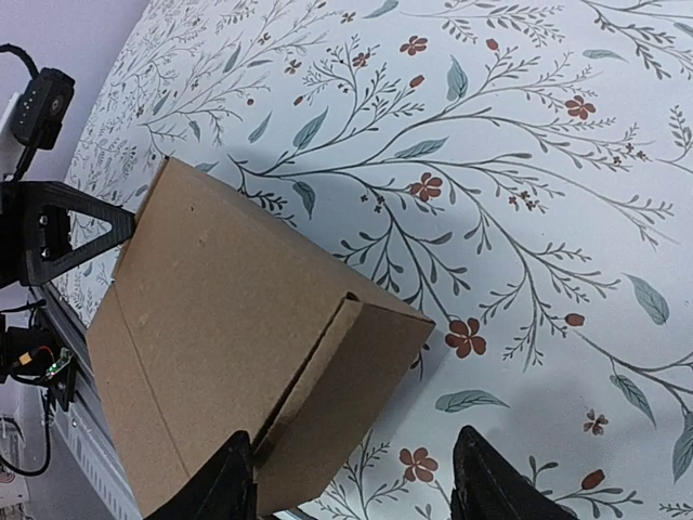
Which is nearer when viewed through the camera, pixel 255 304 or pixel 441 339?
pixel 255 304

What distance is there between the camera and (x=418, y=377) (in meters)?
0.159

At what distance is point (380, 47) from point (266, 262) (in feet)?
0.551

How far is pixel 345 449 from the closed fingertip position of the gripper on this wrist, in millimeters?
39

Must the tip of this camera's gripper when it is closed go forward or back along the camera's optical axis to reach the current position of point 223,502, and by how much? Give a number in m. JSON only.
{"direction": "back", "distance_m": 0.026}

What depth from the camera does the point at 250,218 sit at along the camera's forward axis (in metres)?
0.136

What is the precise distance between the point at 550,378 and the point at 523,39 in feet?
0.568

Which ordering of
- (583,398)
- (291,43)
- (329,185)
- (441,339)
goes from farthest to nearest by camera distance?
1. (291,43)
2. (329,185)
3. (441,339)
4. (583,398)

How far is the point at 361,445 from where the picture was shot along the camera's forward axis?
0.164 metres

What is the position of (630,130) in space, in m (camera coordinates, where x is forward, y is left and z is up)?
(0.130, -0.132, 0.059)

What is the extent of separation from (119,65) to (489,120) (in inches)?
23.13

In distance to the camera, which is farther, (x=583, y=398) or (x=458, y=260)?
(x=458, y=260)

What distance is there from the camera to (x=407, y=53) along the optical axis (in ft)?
0.648

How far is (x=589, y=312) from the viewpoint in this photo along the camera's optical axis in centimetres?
12.9

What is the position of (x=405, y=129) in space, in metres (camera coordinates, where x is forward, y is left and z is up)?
(0.188, -0.031, 0.068)

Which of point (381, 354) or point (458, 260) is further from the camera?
point (458, 260)

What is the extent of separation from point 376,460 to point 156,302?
13.0 cm

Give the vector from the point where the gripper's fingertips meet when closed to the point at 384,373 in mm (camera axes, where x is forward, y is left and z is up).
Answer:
(28, -11, 13)

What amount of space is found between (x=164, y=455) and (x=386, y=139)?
0.611ft

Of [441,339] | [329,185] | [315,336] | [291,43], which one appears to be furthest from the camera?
[291,43]

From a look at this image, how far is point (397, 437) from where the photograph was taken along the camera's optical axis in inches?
6.18

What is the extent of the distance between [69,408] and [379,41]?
48.2 cm

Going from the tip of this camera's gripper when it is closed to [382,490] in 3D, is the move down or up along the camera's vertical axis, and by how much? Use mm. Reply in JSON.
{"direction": "down", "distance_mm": 59}

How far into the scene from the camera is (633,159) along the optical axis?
0.420 ft

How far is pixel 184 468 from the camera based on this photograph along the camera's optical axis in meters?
0.113

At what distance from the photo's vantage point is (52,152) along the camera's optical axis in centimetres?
46.4

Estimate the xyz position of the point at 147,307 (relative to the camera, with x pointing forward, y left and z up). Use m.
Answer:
(0.166, 0.100, -0.025)
